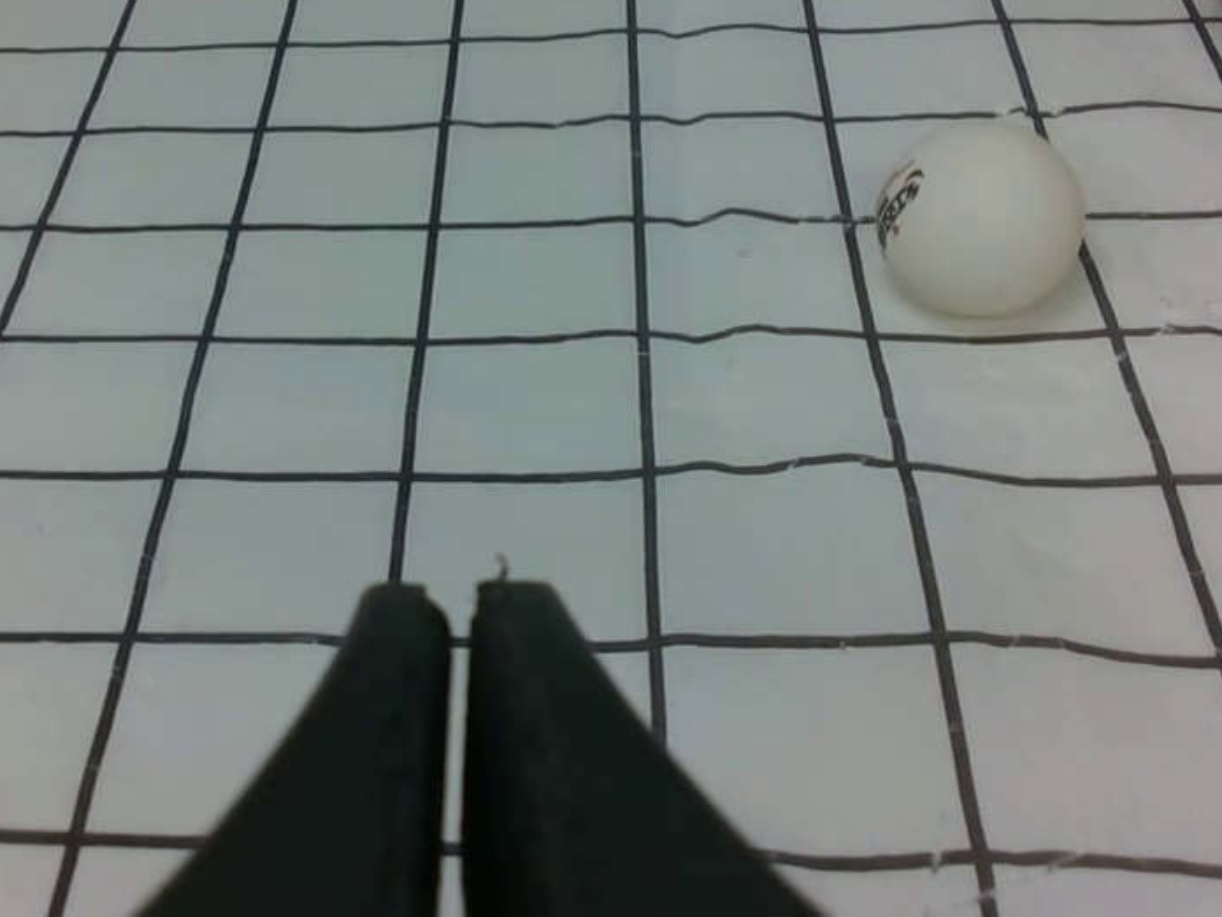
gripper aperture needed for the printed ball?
0.040 m
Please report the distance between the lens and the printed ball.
0.314 m
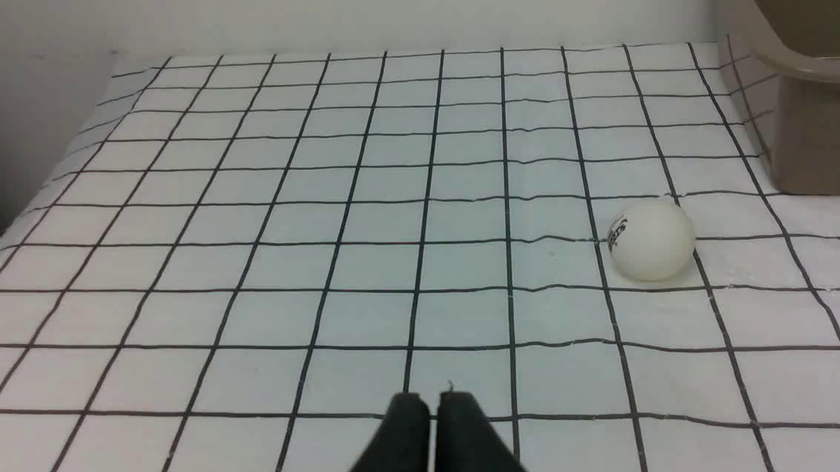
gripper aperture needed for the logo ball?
0.040 m
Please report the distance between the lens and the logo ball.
0.315 m
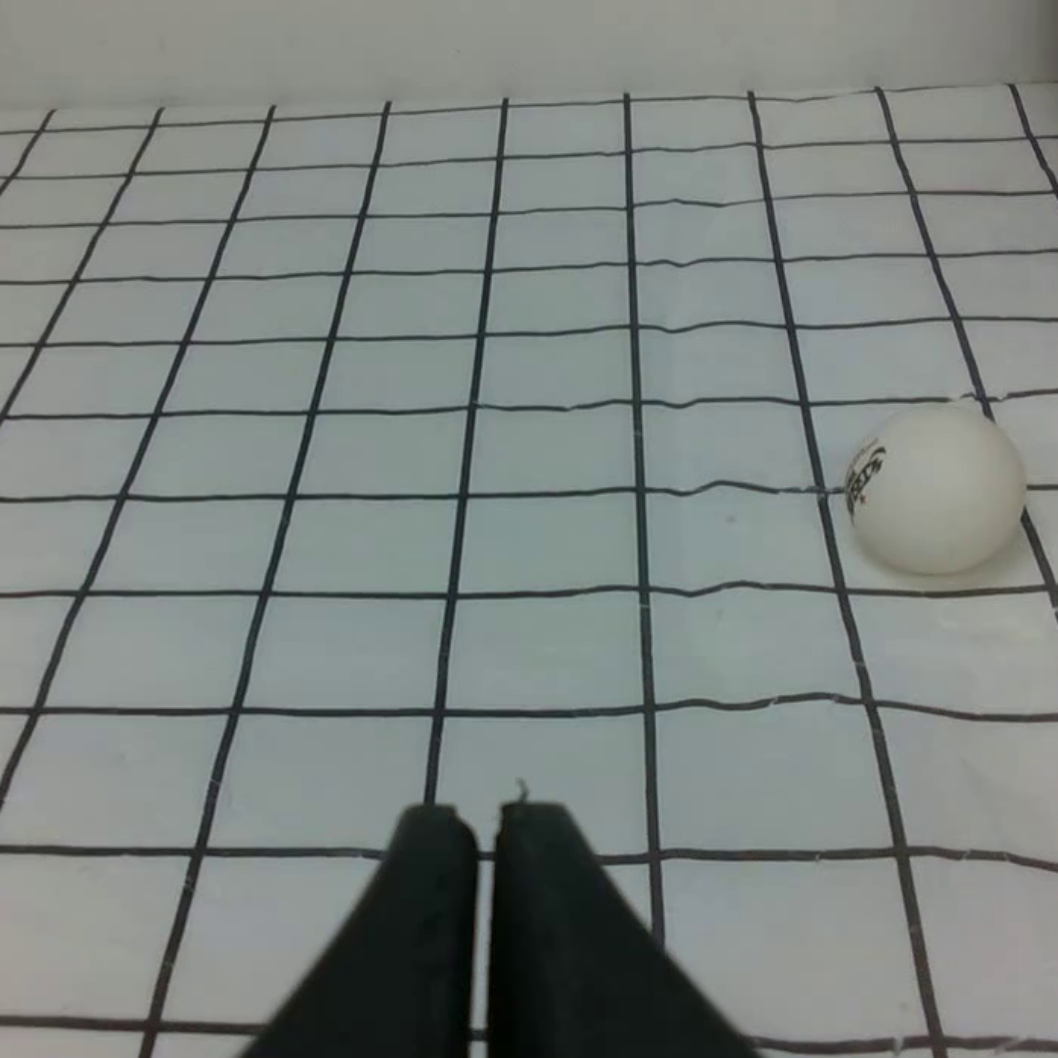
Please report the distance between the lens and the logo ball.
0.313 m
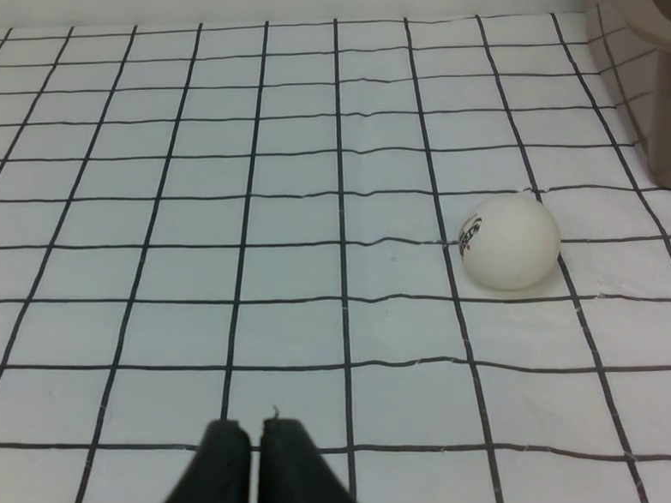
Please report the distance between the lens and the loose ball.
0.314 m
